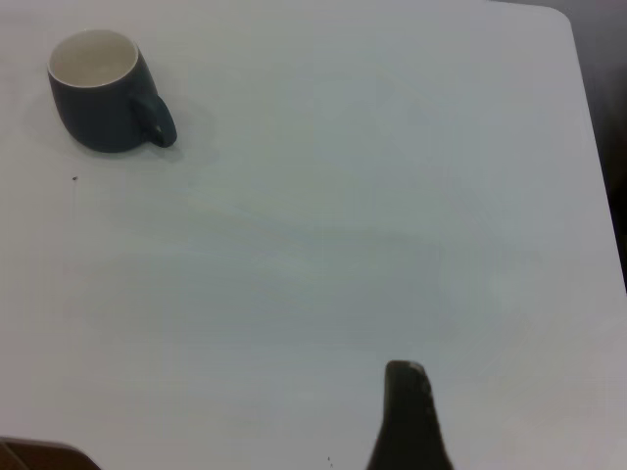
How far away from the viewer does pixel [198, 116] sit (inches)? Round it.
The camera is 25 in from pixel [198, 116].
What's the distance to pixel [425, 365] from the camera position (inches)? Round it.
19 in, roughly.
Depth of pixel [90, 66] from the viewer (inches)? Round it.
That's 22 in.
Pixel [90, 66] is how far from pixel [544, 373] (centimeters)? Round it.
I get 48 cm.
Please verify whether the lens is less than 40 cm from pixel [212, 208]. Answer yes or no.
No.
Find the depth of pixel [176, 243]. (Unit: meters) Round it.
0.55 m or so.
